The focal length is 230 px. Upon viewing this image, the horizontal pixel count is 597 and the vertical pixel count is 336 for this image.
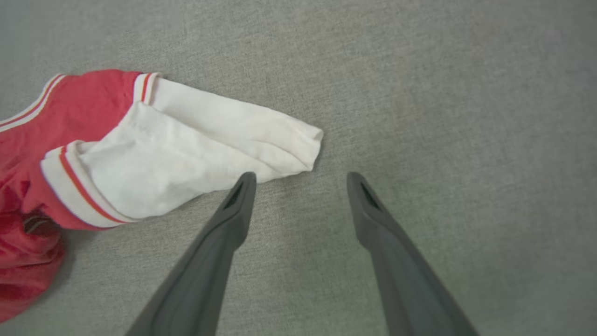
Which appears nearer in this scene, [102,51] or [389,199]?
[389,199]

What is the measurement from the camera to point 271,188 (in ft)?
0.48

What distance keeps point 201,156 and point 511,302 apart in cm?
19.4

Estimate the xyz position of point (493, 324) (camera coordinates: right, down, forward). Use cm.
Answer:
(11.2, 9.1, 12.1)

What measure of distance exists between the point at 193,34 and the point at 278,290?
187 millimetres

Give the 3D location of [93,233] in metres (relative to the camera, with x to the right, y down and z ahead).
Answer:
(-0.148, 0.050, 0.160)

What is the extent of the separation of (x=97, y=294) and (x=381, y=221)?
0.676 feet

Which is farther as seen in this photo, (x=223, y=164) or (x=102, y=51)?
(x=102, y=51)

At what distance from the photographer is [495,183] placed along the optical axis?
0.418 ft

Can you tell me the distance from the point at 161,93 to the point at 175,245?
10.2 cm

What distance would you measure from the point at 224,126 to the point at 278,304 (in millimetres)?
118

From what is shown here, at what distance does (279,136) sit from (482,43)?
0.456 feet

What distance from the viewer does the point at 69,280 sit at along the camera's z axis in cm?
16.2

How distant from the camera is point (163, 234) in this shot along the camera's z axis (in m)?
0.15

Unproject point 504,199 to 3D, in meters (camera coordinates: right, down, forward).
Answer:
(0.119, 0.020, 0.126)

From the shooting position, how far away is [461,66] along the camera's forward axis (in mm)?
136

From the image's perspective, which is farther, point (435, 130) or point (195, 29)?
point (195, 29)

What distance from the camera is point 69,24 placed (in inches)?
7.54

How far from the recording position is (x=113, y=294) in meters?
0.16

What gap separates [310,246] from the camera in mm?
141

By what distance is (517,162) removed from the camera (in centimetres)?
12.6
